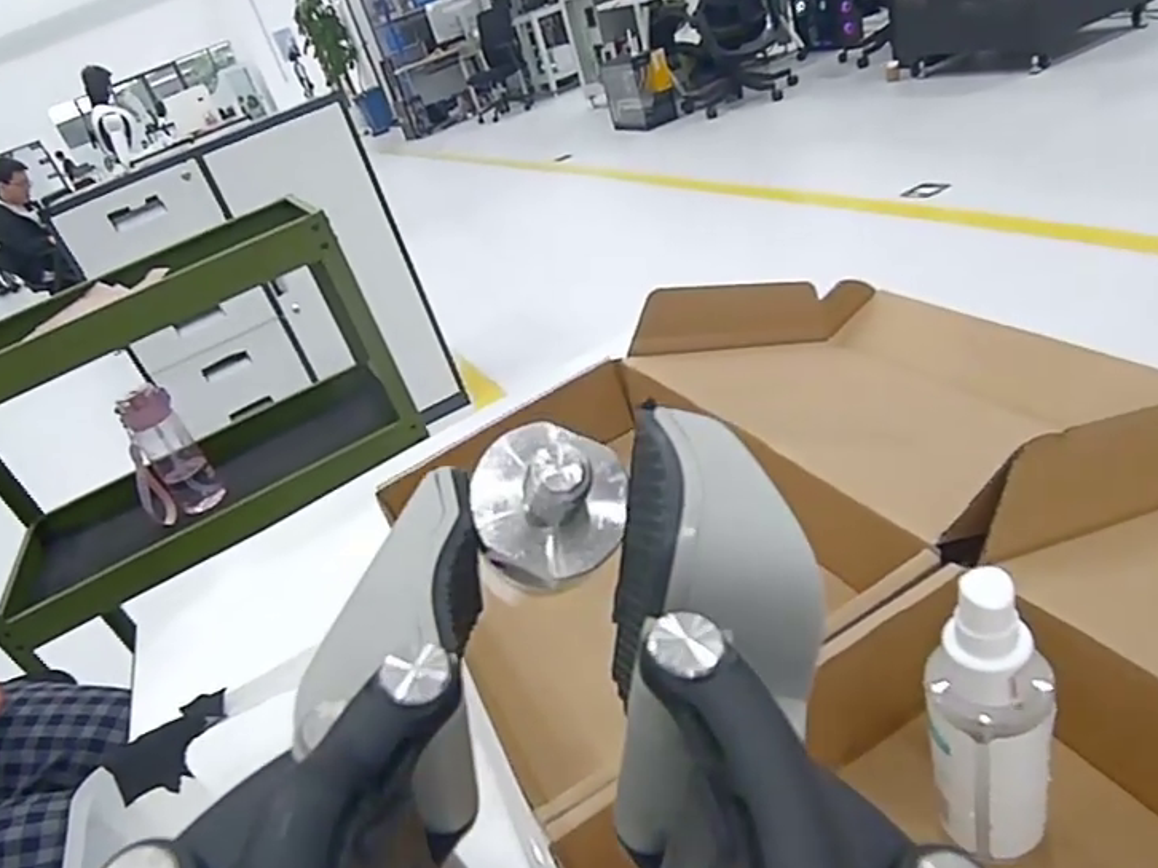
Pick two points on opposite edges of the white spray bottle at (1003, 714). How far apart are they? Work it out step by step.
Actual size: about 4.0 cm
Endpoints: (927, 714), (1055, 714)
Size in the image = 1055 - 927 = 128 px
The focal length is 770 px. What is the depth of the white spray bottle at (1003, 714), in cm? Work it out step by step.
Depth = focal length * actual size / size in the image = 770 * 4.0 / 128 = 24.1 cm
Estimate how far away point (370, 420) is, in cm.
129.2
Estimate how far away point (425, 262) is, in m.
3.585
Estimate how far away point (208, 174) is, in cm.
176.3
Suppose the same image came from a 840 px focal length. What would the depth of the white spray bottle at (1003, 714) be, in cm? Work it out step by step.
Depth = focal length * actual size / size in the image = 840 * 4.0 / 128 = 26.2 cm
